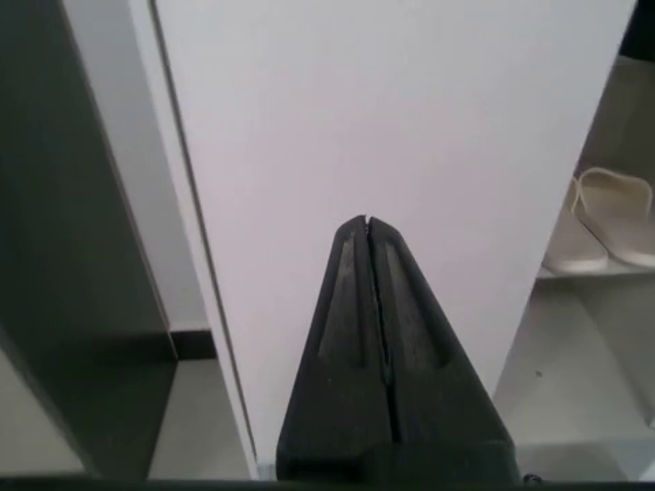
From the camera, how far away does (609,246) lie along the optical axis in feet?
1.40

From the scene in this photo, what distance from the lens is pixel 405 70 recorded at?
0.24 meters

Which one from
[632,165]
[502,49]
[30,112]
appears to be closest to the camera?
[502,49]

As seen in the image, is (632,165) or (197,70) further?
(632,165)

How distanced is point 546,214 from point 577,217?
217 mm

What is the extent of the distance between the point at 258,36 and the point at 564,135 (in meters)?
0.18

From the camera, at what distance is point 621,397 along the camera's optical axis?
0.53m

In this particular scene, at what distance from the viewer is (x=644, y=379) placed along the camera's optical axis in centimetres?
51.2

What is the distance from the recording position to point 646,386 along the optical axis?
1.666 ft

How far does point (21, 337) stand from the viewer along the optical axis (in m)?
0.37

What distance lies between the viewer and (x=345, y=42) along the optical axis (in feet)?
0.75

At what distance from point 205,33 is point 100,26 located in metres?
0.33

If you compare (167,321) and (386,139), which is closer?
(386,139)

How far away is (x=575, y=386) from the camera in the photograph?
0.54 meters

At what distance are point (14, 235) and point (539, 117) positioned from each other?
15.67 inches

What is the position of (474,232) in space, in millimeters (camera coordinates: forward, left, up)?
(299, -98, 9)

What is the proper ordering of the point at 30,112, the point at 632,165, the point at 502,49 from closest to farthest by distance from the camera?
1. the point at 502,49
2. the point at 30,112
3. the point at 632,165

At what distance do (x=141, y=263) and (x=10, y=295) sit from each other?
0.25 meters

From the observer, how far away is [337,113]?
24.9 cm

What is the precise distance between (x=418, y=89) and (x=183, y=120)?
130 mm

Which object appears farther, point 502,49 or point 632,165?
point 632,165

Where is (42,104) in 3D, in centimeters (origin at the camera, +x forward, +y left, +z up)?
(41.0, 26.0, 12.9)

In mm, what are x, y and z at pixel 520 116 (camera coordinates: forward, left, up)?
(253, -110, 73)
